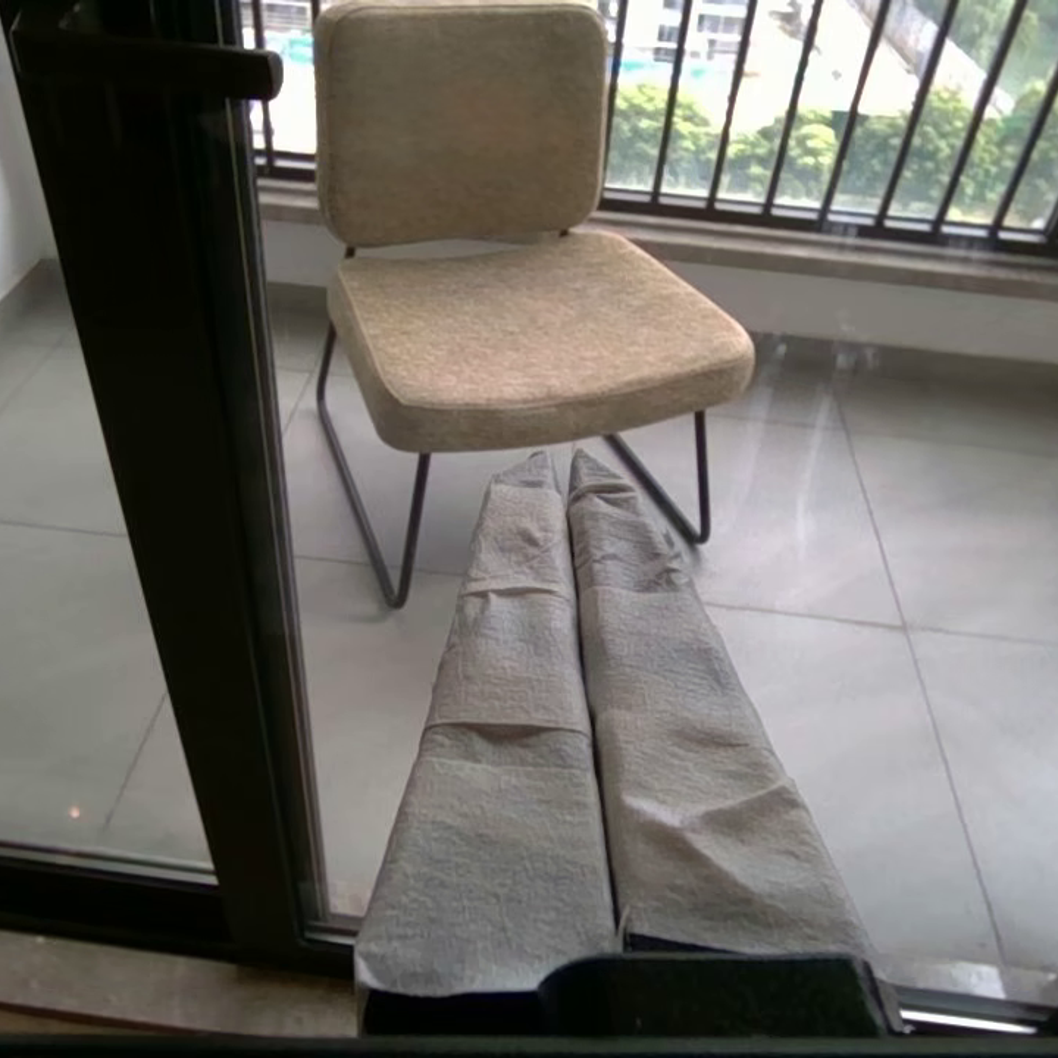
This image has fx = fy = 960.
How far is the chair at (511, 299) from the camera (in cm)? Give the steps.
Real size ≈ 65.0 cm
Opposite edges: (328, 301), (707, 297)
Size in the image = √((707 - 328)² + (301 - 297)²) = 379 px
Depth = focal length × real size / size in the image = 960 × 65.0 / 379 = 164.6 cm
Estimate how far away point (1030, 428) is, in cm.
208.4
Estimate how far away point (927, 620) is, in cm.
168.5
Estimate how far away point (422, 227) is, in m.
1.746
